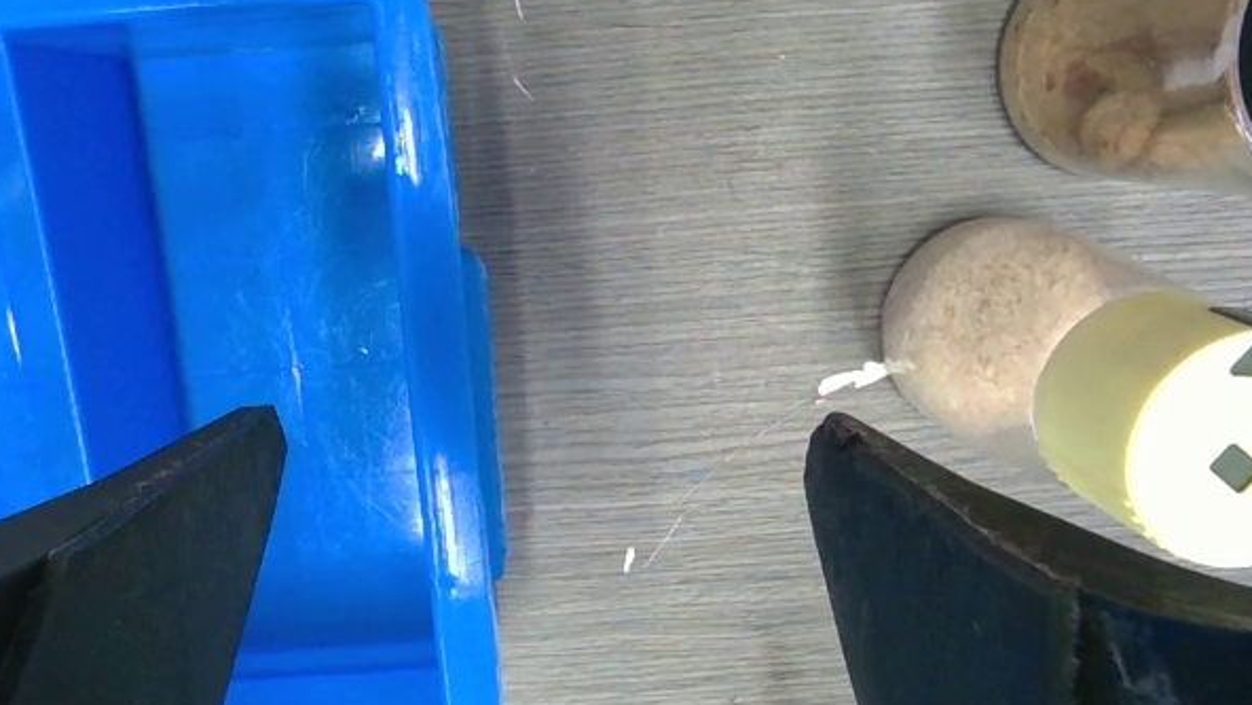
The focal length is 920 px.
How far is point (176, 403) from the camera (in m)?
0.261
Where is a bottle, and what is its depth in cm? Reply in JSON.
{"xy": [1189, 407], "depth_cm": 16.2}
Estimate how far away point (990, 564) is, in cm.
8.7
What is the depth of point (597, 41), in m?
0.250
